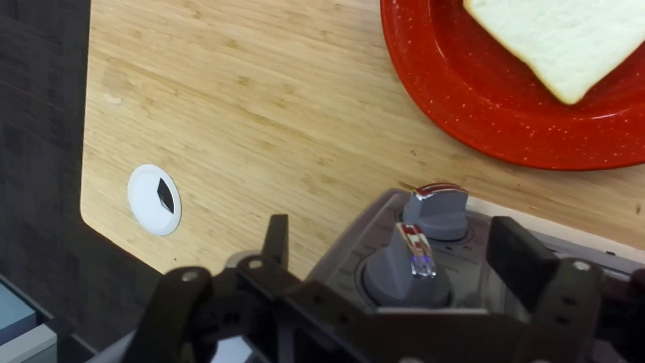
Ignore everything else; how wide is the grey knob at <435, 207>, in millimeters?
approximately 33 mm

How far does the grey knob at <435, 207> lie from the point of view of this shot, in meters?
approximately 0.195 m

